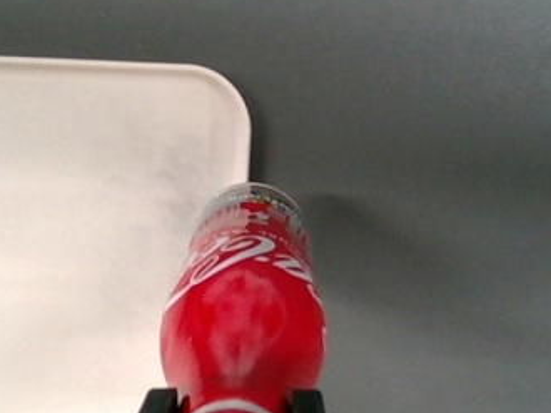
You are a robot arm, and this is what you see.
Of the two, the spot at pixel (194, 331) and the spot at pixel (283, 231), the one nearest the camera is the spot at pixel (194, 331).
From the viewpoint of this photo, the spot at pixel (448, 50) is 0.34 m away.
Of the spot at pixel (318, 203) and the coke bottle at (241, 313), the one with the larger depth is the spot at pixel (318, 203).
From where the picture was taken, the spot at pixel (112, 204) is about 0.36 m away.
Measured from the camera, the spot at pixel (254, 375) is 0.15 m away.
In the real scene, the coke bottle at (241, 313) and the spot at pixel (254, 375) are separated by 0.02 m, point to point.
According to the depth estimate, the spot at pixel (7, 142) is 0.36 m from the camera.
